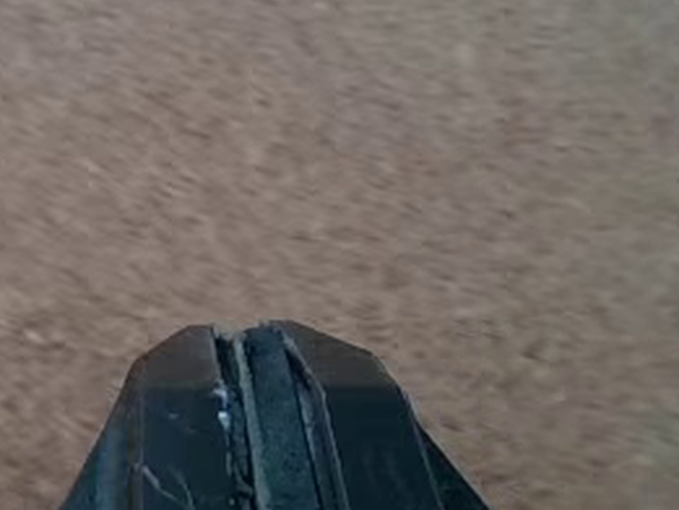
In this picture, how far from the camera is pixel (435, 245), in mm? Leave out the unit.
141

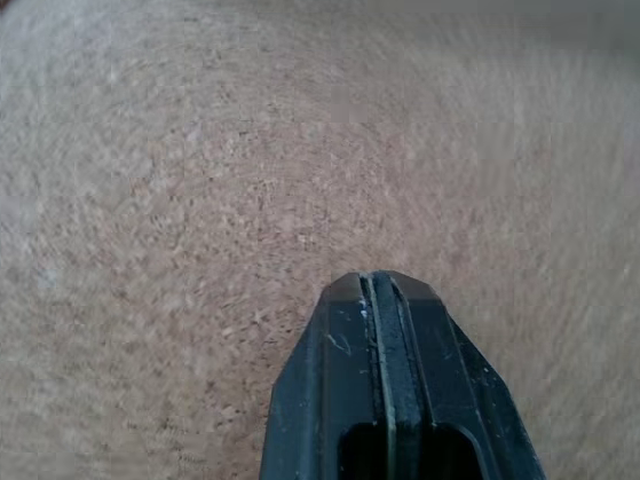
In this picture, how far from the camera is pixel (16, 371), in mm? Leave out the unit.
92

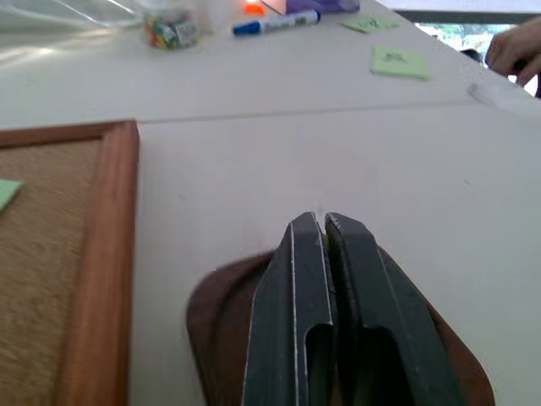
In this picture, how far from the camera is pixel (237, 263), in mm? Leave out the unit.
142

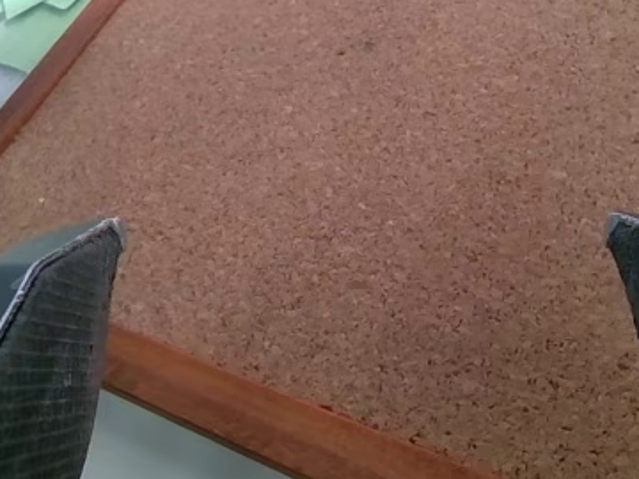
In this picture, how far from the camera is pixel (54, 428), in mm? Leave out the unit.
75

